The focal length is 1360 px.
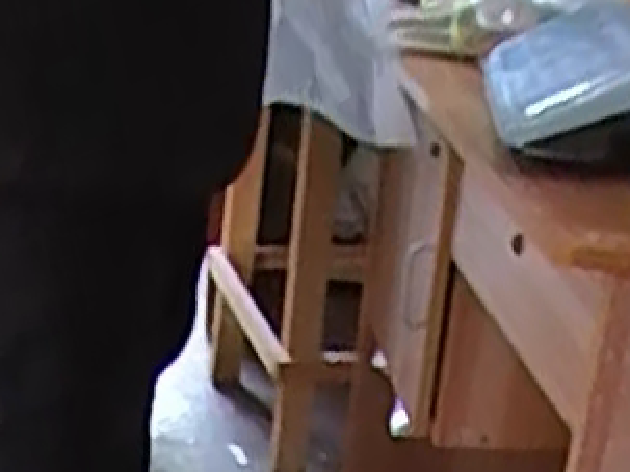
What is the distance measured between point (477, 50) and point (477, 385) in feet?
1.14

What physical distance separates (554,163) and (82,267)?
36.9 cm

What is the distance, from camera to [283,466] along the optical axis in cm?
184.5

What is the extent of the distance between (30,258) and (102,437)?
34.4 centimetres

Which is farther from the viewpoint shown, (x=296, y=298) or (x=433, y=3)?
(x=296, y=298)

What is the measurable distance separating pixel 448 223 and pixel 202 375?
34.68 inches

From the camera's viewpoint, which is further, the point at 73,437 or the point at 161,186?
the point at 73,437

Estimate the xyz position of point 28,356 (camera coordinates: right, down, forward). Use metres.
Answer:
(-0.236, 0.099, 1.107)

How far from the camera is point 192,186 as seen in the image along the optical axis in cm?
109.3

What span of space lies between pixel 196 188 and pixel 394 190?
0.48 m

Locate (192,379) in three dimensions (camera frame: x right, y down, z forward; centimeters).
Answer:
(-19.6, 23.0, 216.8)

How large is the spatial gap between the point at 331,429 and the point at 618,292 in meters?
0.94

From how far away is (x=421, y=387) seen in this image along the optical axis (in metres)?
1.50

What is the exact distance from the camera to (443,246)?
1.40 meters

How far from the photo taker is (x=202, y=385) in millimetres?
2189

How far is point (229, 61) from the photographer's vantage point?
99.5 cm

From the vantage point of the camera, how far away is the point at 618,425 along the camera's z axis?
1.00 metres

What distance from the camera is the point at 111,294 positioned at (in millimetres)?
1145

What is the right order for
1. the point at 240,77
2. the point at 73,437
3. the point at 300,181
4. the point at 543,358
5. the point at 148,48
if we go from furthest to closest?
the point at 300,181 > the point at 543,358 > the point at 73,437 > the point at 240,77 > the point at 148,48

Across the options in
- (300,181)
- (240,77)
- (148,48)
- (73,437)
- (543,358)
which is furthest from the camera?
(300,181)

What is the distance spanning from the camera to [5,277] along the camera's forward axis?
1030 millimetres

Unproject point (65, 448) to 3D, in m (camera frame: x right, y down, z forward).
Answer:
(-0.236, 0.201, 1.270)
